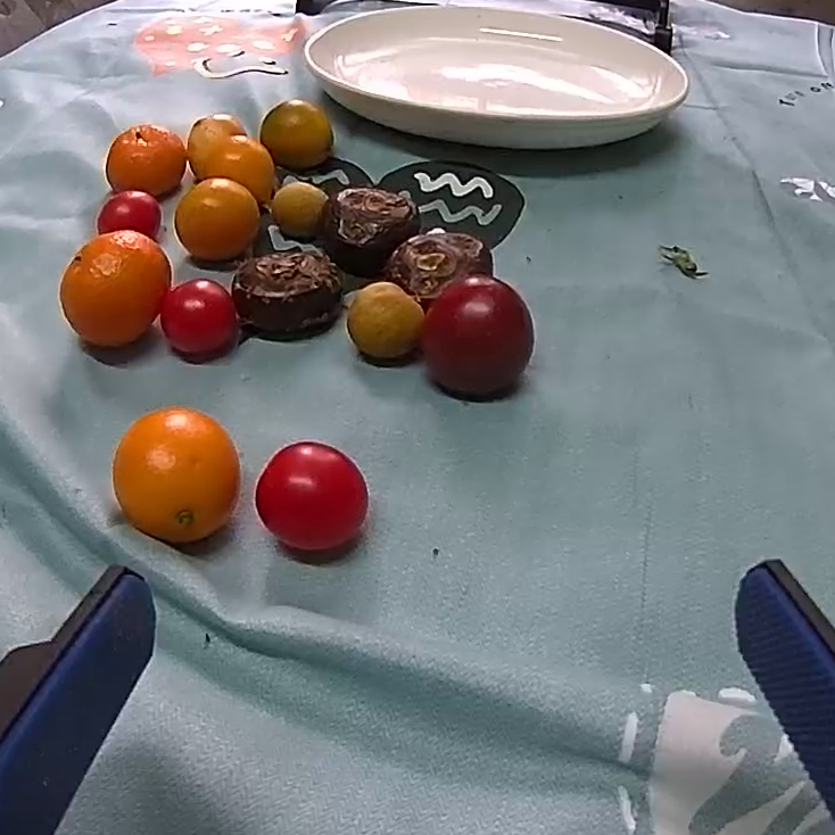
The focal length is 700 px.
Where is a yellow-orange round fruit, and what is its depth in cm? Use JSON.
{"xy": [175, 472], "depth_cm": 17.6}
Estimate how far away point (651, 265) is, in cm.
30.3
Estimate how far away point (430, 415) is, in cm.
23.4
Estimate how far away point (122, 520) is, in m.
0.179
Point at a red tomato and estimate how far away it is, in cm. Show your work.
Pixel: (308, 493)
Opposite edges: (266, 465), (359, 531)
Span in the image = √((359 − 266)² + (531 − 465)²) = 114 px
Actual span ≈ 3.1 cm
Depth = focal length × actual span / span in the image = 700 × 3.1 / 114 = 19.0 cm
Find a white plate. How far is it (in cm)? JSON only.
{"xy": [486, 76], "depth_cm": 47.2}
